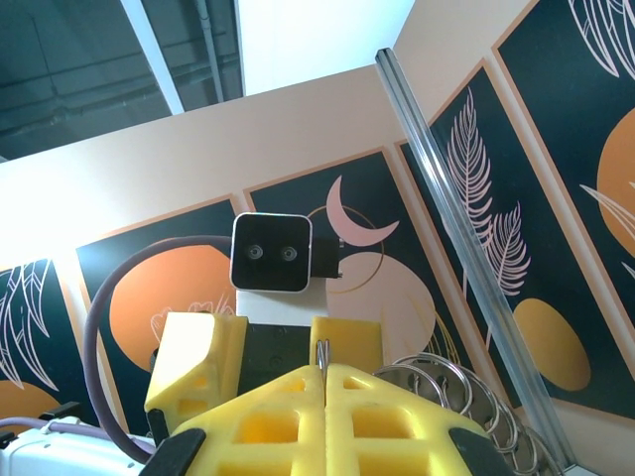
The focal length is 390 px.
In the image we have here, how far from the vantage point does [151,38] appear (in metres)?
2.027

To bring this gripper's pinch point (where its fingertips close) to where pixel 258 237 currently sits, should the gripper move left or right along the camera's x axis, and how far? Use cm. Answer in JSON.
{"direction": "left", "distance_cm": 3.3}

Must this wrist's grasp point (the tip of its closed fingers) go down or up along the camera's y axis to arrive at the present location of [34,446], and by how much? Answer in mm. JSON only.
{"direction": "down", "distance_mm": 133}

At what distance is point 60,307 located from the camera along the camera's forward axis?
0.717 meters

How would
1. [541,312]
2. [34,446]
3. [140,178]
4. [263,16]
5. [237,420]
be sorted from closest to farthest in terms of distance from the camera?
[237,420] → [34,446] → [541,312] → [140,178] → [263,16]

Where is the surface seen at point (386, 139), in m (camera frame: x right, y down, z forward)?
(0.154, -0.229, 0.874)

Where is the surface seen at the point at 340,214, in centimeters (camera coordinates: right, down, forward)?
(5.0, -5.8, 82.9)

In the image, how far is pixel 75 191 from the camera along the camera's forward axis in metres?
0.757

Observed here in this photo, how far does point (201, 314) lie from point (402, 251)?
74.3 centimetres

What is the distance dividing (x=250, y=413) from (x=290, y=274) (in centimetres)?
14.0

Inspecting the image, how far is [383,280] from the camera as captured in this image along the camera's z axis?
2.678 feet

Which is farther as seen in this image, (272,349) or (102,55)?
(102,55)

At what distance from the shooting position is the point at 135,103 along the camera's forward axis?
2851 millimetres

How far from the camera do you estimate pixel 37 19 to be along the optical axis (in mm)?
2509

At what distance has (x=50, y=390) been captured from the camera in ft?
2.269

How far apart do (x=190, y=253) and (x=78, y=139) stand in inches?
101.44

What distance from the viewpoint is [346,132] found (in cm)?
86.3

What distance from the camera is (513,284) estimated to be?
2.507 feet

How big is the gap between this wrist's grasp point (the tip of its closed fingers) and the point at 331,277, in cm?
12.2

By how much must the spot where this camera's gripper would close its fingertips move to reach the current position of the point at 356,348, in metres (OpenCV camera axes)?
(0.011, 0.000, 0.033)

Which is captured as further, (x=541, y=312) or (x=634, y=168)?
(x=541, y=312)

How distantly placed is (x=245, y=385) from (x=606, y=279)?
1.942 feet

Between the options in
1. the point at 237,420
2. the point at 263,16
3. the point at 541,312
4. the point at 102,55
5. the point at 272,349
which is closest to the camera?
the point at 237,420

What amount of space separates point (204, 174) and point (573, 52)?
0.644m

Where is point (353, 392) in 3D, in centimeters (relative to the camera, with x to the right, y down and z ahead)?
(0.7, 2.9, 7.6)

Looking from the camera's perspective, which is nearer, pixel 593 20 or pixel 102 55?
pixel 593 20

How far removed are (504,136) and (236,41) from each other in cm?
258.2
